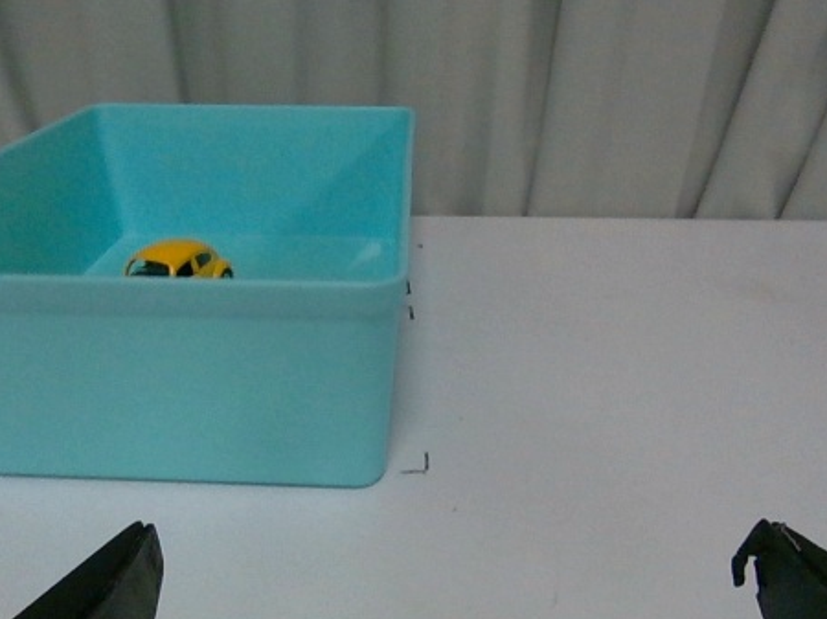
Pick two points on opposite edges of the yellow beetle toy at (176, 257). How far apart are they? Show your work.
Actual span ≈ 6.3 cm
Edge pixels: (131, 257), (225, 259)
Span in the image = sqrt((225 - 131)^2 + (259 - 257)^2) = 94 px
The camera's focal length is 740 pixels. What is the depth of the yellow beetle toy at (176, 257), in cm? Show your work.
Depth = focal length * actual span / span in the image = 740 * 6.3 / 94 = 49.6 cm
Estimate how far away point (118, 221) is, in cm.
59.0
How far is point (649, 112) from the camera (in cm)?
58.3
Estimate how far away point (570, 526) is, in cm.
32.6
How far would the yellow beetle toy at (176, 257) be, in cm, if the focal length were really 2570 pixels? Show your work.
Depth = focal length * actual span / span in the image = 2570 * 6.3 / 94 = 172.2 cm
